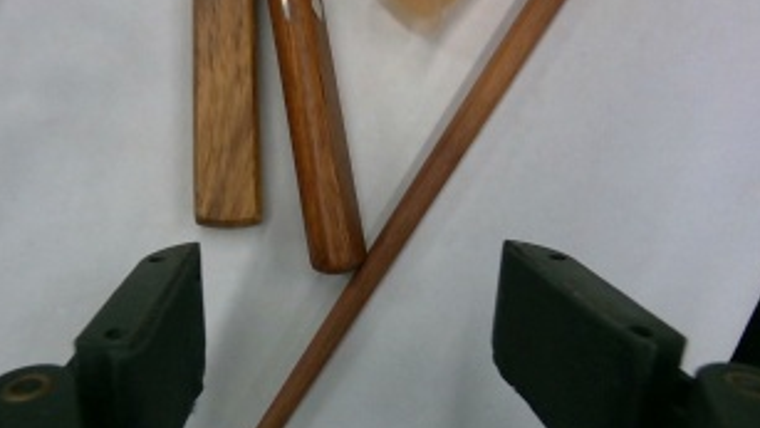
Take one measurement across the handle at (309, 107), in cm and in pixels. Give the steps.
Actual span ≈ 1.2 cm
Edge pixels: (288, 111), (337, 103)
Span in pixels = sqrt((337 - 288)^2 + (111 - 103)^2) = 50 px
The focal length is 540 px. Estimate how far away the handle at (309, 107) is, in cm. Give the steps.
Distance from the camera = focal length * actual span / span in pixels = 540 * 1.2 / 50 = 13.0 cm
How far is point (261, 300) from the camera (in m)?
0.137
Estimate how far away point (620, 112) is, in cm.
14.1
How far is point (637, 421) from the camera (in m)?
0.068
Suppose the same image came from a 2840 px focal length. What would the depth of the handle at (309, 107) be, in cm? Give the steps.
Distance from the camera = focal length * actual span / span in pixels = 2840 * 1.2 / 50 = 68.2 cm
